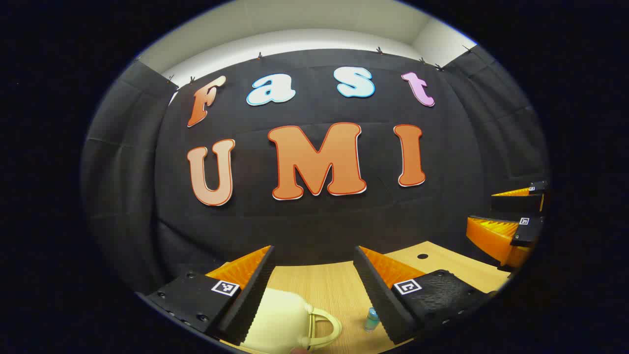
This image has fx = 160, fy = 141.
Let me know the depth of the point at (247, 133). 25.3 inches
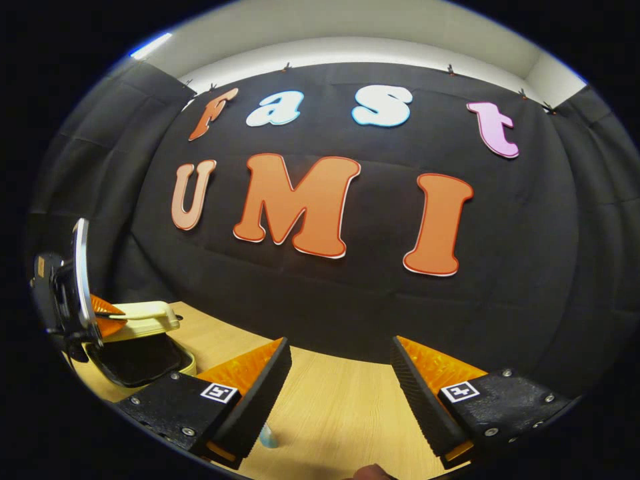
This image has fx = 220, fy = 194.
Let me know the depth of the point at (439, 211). 19.4 inches
